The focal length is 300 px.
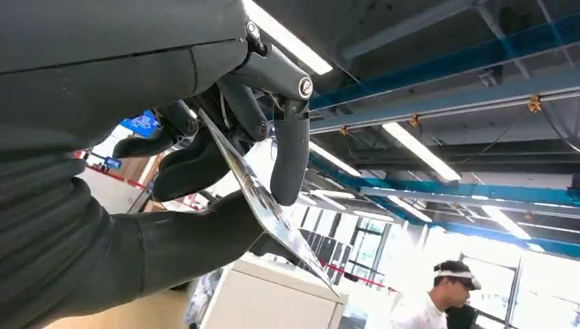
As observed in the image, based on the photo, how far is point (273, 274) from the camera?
0.369m

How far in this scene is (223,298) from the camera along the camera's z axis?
341 millimetres

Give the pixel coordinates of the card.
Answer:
(263, 199)

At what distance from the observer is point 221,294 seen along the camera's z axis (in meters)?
0.340
